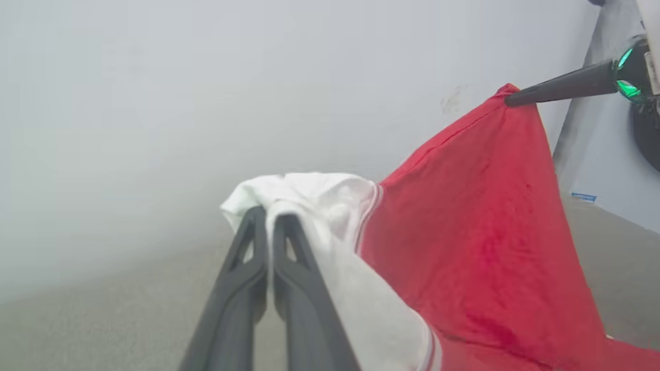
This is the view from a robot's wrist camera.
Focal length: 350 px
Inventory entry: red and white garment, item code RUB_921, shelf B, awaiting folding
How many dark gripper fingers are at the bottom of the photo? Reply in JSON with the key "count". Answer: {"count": 2}
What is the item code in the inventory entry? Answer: RUB_921
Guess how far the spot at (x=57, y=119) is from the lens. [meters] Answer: 0.504 metres
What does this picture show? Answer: A dark two-fingered gripper holds the white part of a red and white cloth in front of a pale wall, while another dark tool with a green glow holds up the red part.
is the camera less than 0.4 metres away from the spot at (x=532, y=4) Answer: no
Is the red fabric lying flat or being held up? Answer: Held up
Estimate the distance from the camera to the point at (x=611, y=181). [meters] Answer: 1.121 metres
